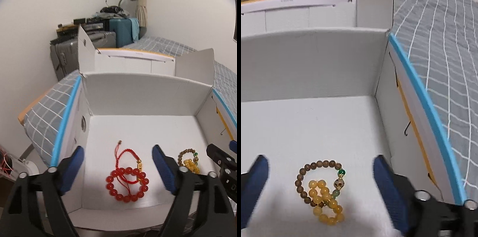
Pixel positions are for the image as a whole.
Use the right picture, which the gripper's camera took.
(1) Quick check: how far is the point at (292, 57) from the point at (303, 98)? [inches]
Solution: About 3.1 inches
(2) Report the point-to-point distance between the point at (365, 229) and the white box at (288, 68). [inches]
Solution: About 9.0 inches
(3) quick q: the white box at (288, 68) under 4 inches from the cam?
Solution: Nope
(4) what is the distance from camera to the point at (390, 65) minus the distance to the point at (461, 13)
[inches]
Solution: About -18.0 inches
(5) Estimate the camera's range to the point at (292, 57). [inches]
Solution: About 8.6 inches
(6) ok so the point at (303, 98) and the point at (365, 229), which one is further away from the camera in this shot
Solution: The point at (303, 98)
